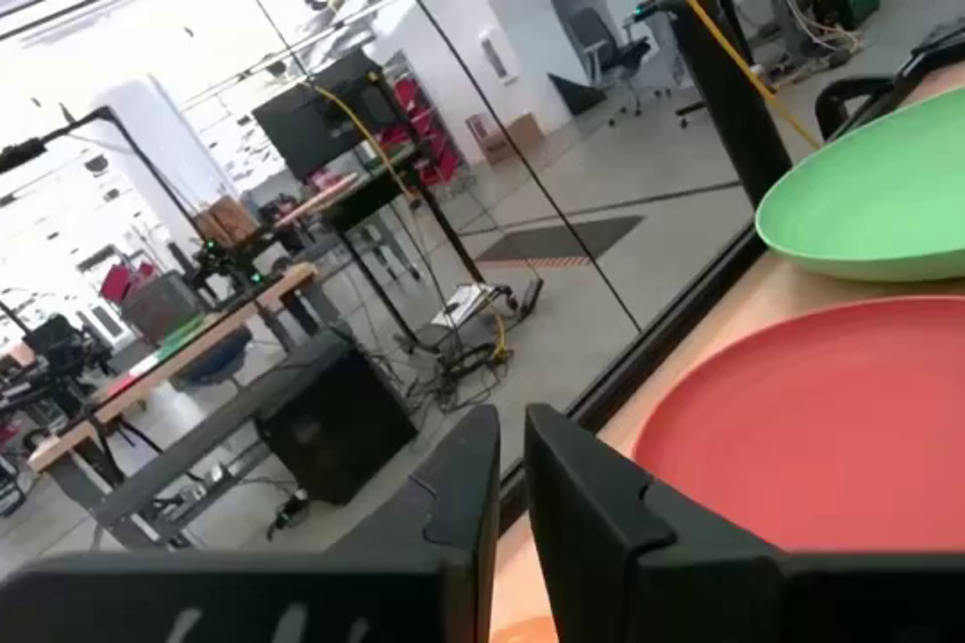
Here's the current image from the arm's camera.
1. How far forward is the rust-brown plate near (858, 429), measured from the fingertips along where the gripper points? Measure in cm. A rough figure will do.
About 13 centimetres.
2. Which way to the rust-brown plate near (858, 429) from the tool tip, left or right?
That's right.
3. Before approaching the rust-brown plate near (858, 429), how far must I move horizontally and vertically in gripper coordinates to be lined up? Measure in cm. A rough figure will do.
The gripper should go 16 centimetres right and 7 centimetres down.
